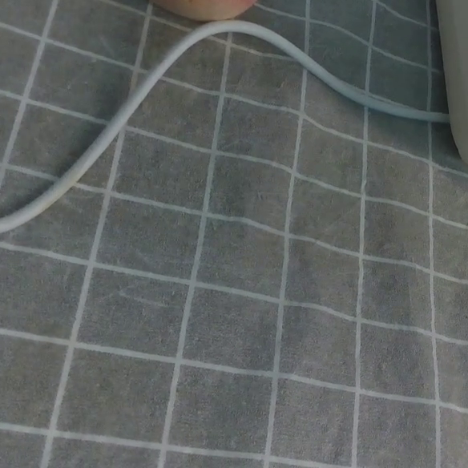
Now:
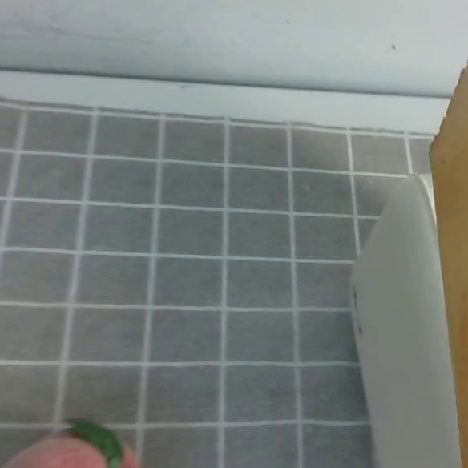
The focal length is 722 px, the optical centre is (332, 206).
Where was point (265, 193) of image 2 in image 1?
out of view
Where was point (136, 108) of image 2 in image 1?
out of view
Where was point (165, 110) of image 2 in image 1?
out of view
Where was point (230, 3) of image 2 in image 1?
out of view
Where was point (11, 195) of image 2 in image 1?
out of view
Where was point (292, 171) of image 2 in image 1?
out of view
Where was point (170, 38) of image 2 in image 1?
out of view
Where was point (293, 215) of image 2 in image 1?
out of view
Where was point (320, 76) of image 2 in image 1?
out of view
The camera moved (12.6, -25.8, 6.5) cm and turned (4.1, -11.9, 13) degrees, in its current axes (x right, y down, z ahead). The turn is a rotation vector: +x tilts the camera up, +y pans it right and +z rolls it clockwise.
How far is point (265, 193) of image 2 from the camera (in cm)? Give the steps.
In image 1: out of view, so can't triangulate
Depth by eye ~ 53.0 cm
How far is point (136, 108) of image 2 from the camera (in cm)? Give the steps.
In image 1: out of view, so can't triangulate
Depth by eye ~ 54.1 cm
